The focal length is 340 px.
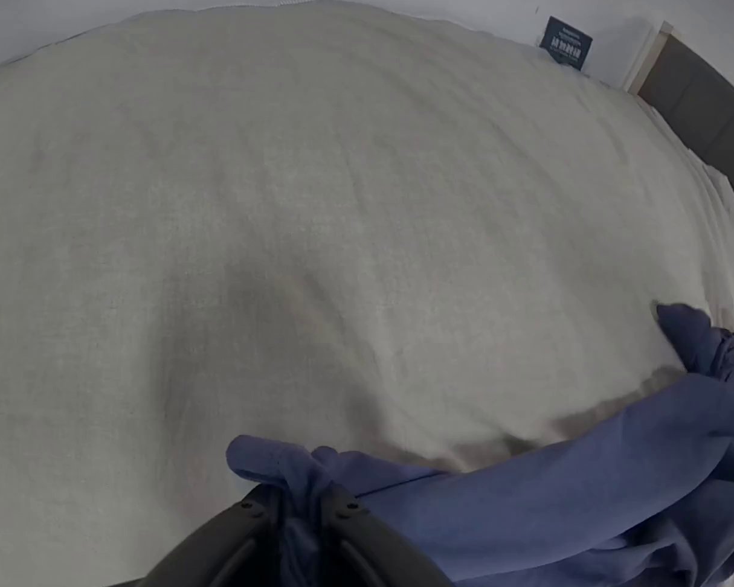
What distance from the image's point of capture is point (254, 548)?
0.215 feet

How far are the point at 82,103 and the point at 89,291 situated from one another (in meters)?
0.286

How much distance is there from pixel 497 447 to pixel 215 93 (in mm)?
362

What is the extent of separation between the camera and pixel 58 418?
0.115 m

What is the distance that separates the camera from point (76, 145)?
21.6 centimetres

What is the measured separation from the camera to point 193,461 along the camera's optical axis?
0.408 feet

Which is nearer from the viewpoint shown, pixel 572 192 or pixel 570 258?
pixel 570 258

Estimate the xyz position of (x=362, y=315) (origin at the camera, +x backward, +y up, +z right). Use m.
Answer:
(-0.179, -0.011, -0.002)

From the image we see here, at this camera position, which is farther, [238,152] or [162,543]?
[238,152]

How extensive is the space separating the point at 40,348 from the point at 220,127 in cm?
21.3

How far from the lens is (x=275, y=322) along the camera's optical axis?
0.167 m

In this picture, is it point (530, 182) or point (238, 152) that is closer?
point (238, 152)

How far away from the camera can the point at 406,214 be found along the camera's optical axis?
0.736 ft

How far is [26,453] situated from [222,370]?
4.80 inches

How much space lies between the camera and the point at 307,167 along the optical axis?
0.757ft

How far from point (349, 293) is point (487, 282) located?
90 millimetres

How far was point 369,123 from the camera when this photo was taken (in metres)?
0.278

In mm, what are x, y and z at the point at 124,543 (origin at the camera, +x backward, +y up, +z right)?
(-96, -110, -104)

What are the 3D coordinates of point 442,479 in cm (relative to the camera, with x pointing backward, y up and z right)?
(-13.9, -8.2, 3.7)

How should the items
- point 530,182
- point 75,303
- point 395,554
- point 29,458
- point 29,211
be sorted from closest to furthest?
1. point 395,554
2. point 29,458
3. point 75,303
4. point 29,211
5. point 530,182

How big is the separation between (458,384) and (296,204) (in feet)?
0.470

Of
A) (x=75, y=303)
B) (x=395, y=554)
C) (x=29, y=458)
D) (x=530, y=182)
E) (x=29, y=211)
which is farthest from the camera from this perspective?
(x=530, y=182)

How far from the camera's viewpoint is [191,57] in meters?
0.329
